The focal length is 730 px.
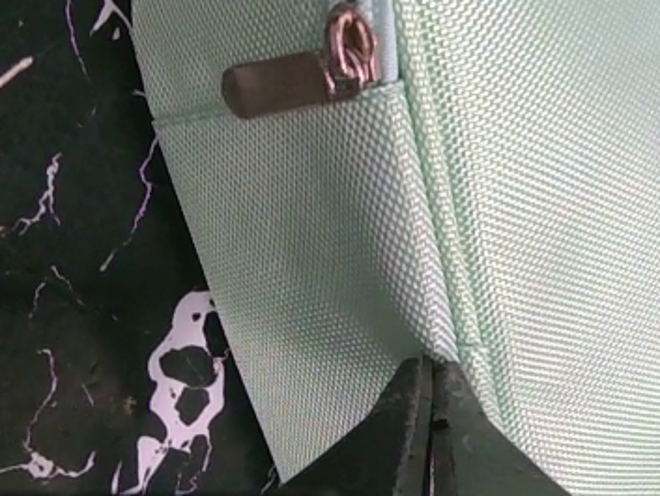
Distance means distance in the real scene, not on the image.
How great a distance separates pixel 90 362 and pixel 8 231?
37mm

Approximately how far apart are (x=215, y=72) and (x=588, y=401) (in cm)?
10.7

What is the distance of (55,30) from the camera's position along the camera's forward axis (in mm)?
181

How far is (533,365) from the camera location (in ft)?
0.475

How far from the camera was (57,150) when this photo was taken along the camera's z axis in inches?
7.18

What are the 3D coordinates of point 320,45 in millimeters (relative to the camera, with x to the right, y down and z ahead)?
(-1, -35, 132)

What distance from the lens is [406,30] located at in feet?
0.409

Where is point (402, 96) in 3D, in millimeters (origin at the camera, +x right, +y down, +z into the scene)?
(13, -26, 127)

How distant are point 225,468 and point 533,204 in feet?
0.406

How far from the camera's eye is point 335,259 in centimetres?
14.7

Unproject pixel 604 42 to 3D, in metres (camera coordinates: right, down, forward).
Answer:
(0.060, -0.045, 0.154)

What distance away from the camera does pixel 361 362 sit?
15.6cm

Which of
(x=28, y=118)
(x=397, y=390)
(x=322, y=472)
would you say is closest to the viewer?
(x=322, y=472)

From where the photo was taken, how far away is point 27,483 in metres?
0.181

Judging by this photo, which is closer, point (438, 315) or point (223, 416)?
point (438, 315)

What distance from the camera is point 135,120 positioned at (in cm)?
19.4

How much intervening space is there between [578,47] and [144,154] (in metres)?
0.111

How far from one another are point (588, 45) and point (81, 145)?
12.0cm

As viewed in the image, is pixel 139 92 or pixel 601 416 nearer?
pixel 601 416

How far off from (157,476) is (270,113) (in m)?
0.111

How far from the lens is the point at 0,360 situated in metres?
0.176

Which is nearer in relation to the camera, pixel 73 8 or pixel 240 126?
pixel 240 126

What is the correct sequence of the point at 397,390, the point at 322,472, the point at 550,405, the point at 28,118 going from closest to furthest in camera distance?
the point at 322,472 < the point at 397,390 < the point at 550,405 < the point at 28,118
